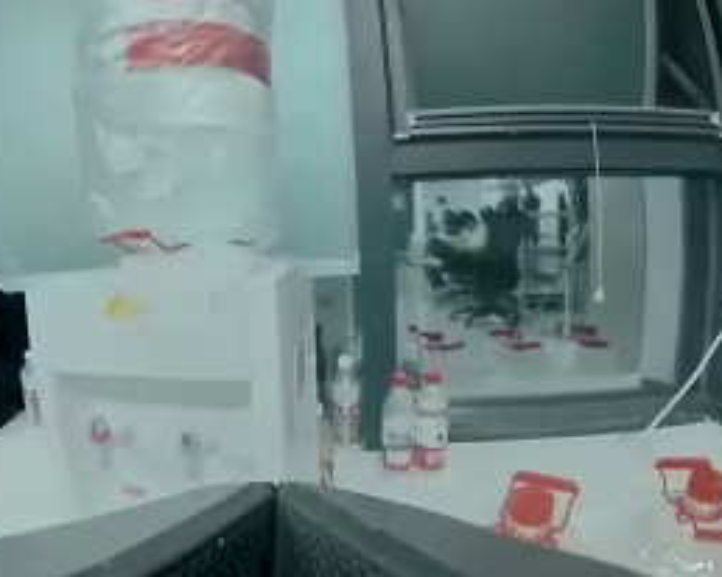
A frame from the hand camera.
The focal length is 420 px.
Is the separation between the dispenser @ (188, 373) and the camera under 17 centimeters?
nope
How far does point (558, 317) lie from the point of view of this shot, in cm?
121.7 centimeters
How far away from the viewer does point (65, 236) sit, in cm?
104.1 centimeters
